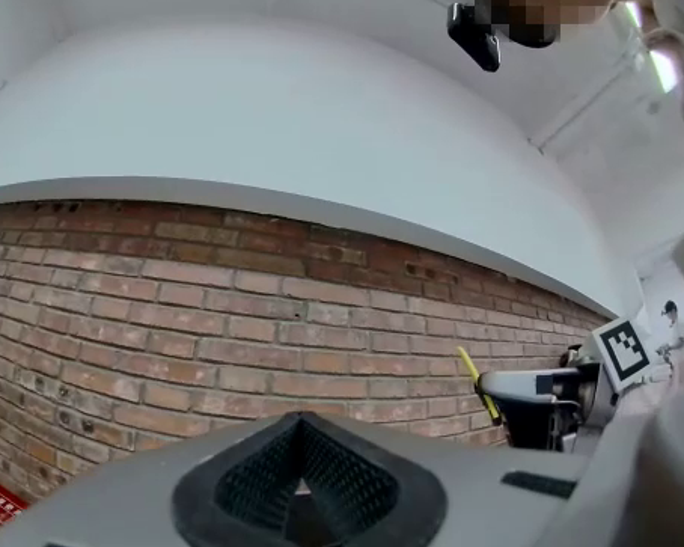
1. Camera distance of point x=427, y=296? Round it. Reply in plain English.
From where the picture was taken, point x=427, y=296 is about 70 centimeters away.
2. What is the distance between the camera and point x=377, y=258? Round it. Reply in plain English.
The z-distance from the camera to point x=377, y=258 is 68 centimeters.
3. What distance is point x=160, y=213 from the camera at? Round it. Reply in plain English.
Along the camera's viewing axis, point x=160, y=213 is 49 centimeters out.
4. Give me the range from the camera to point x=469, y=434. Round it. Reply in plain English.
Relative to the camera, point x=469, y=434 sits at a depth of 59 centimeters.
